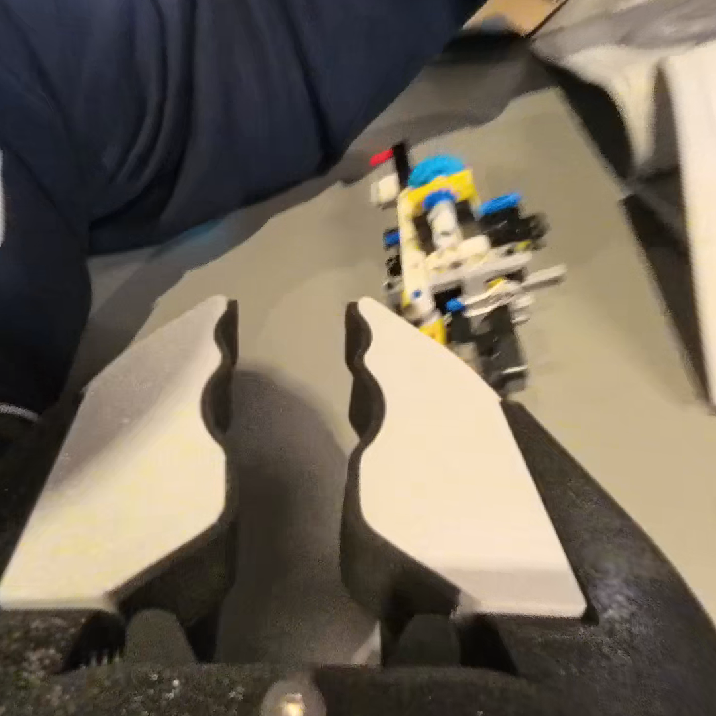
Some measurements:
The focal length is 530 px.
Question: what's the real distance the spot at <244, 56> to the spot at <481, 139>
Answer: 141 millimetres.

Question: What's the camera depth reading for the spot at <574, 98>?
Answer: 306 millimetres.

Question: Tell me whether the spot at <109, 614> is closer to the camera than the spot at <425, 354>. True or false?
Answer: True.

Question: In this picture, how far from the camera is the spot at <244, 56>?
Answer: 279 millimetres.

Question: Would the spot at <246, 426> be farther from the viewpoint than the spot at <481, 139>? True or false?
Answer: False.

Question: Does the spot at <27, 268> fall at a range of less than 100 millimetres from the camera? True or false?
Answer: False.

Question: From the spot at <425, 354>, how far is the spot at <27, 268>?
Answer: 241 millimetres.

